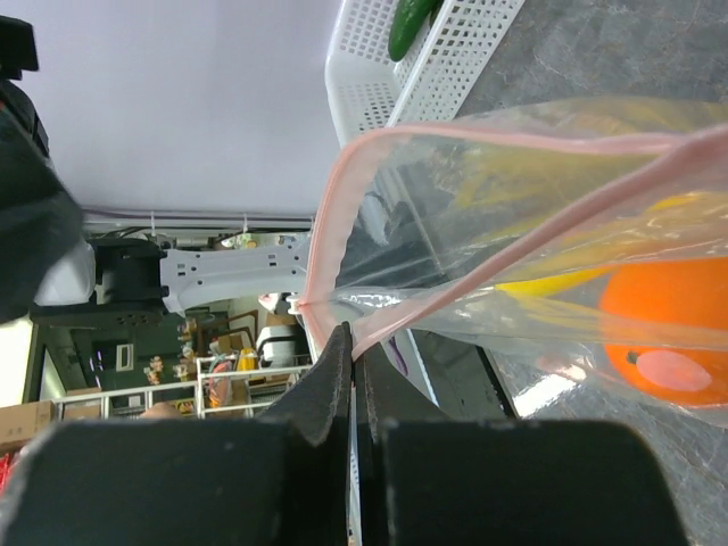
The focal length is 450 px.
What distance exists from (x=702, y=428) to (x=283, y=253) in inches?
17.20

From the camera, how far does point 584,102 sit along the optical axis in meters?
0.39

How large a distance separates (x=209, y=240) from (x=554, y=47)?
726 millimetres

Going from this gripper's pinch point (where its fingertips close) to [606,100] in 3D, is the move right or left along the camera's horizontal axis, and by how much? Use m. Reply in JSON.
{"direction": "right", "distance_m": 0.205}

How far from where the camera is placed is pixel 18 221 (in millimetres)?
182

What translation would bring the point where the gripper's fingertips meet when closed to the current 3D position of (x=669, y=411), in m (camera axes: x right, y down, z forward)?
(0.231, 0.082, 0.179)

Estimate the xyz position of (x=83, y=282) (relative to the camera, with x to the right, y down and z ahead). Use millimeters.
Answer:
(-292, 9, 462)

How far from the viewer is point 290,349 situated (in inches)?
130.03

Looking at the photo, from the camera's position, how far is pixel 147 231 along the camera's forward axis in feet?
2.81

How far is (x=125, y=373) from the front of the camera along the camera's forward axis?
386.9cm

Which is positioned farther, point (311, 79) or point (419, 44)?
point (311, 79)

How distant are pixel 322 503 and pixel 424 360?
0.59 metres

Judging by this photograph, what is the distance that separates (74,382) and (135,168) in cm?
388.3

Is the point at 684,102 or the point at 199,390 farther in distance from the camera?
the point at 199,390

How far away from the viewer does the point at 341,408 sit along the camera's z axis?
0.08 meters

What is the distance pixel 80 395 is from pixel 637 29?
4.28m

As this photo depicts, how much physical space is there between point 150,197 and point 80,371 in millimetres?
3855

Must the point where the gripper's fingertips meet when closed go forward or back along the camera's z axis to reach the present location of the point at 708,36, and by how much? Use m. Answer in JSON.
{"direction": "forward", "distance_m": 0.149}

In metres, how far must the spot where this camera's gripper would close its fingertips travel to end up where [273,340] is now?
3.24

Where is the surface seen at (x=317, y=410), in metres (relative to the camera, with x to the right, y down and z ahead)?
(-0.008, 0.024, 0.079)

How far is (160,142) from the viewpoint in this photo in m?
0.73

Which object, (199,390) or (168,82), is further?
(199,390)

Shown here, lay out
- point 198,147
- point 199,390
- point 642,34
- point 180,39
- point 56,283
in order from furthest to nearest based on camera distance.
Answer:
1. point 199,390
2. point 198,147
3. point 180,39
4. point 56,283
5. point 642,34

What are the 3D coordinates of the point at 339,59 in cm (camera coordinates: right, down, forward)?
(-3.4, -32.6, 67.2)

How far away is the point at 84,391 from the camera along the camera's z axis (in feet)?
12.04

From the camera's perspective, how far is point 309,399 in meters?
0.09

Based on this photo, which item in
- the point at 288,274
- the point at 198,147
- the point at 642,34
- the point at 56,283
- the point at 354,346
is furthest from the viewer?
the point at 198,147
